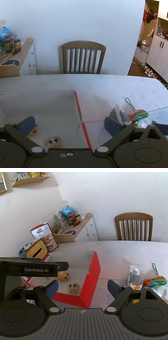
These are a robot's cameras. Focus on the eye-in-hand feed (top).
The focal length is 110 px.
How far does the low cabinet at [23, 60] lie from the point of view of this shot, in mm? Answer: About 676 millimeters.
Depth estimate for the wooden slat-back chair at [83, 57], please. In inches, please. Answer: Looks like 47.8 inches.
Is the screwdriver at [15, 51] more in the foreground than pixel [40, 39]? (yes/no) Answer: yes
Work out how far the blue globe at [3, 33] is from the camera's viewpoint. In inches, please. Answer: Looks like 29.6 inches.
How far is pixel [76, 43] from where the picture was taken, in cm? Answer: About 105.7 centimeters from the camera.
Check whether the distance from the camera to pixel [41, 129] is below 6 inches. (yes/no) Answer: no
